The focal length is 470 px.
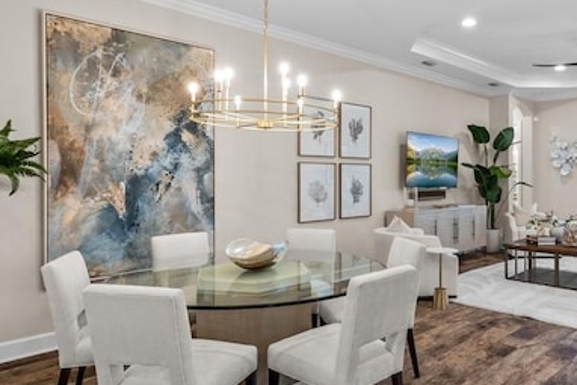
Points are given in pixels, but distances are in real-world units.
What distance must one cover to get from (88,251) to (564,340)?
3.77 meters

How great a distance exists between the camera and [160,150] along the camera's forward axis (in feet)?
13.8

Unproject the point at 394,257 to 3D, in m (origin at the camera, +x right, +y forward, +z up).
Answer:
(0.74, 3.15, -0.45)

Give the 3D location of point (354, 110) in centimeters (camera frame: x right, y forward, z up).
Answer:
(82, 567, 99)

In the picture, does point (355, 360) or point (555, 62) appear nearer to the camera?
point (355, 360)

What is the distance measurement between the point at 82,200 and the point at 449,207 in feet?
15.3

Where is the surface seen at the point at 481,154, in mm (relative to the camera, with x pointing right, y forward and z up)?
(3294, 7609, 648)

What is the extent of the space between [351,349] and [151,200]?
104 inches

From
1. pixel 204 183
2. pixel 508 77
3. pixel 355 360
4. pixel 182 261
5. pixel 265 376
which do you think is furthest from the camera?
pixel 508 77

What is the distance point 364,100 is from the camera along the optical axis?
581 centimetres

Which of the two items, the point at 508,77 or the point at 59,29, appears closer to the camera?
the point at 59,29

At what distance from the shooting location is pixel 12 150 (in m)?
3.08

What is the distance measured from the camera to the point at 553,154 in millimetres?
7969

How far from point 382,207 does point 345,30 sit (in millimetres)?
2305

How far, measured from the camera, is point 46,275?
2482 millimetres

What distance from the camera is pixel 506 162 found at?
7739mm

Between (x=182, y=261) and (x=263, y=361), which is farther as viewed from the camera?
(x=182, y=261)

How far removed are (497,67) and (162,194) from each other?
5.11 m

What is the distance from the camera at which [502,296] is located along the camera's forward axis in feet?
15.2

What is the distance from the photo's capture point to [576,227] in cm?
504

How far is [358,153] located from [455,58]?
191 cm

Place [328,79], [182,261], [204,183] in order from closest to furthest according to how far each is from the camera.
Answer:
[182,261]
[204,183]
[328,79]

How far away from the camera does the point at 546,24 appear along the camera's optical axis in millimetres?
4585
